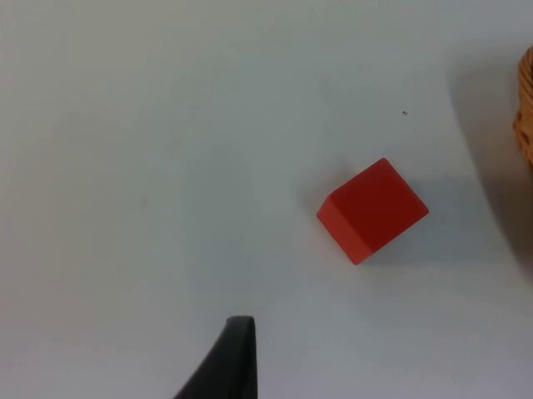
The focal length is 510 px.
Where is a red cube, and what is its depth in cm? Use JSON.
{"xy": [367, 212], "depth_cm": 33.3}
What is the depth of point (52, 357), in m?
0.335
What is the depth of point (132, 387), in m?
0.333
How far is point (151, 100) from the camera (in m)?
0.397
